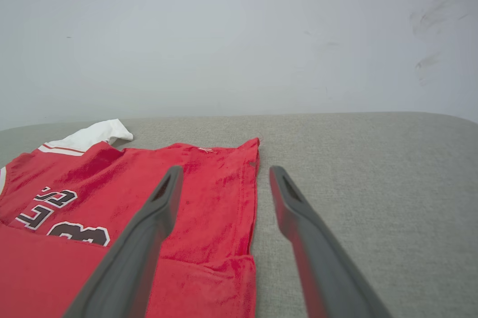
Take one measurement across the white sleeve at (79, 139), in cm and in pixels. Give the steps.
Physical span ≈ 15.4 cm
Edge pixels: (39, 149), (126, 128)
Span in pixels = √((126 - 39)² + (149 - 128)²) = 89 px
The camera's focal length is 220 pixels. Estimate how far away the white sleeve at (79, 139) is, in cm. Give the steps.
Depth = focal length · physical span / span in pixels = 220 · 15.4 / 89 = 38.1 cm
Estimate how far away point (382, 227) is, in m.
0.20
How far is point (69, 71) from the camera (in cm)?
62.9
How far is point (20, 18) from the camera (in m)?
0.56
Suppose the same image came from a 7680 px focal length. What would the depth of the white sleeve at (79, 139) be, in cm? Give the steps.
Depth = focal length · physical span / span in pixels = 7680 · 15.4 / 89 = 1328.9 cm
